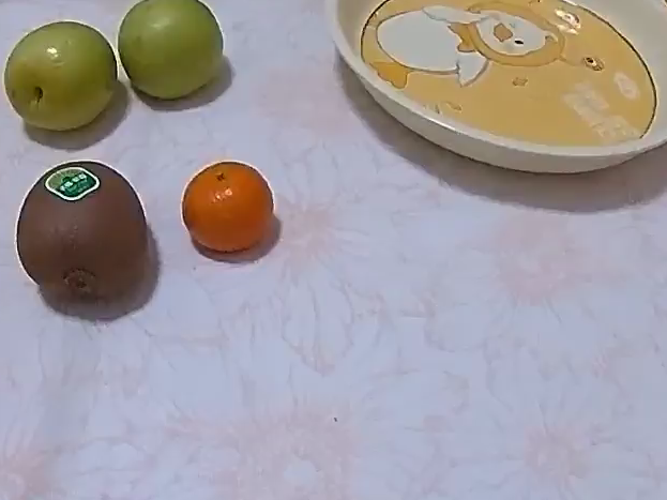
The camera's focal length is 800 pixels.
Query: Give me the width of the brown kiwi at pixel [84, 240], please. (in cm)
Result: 5.2 centimeters
Query: which one is more distant the cream plate at pixel [517, 51] or the brown kiwi at pixel [84, 240]
Result: the cream plate
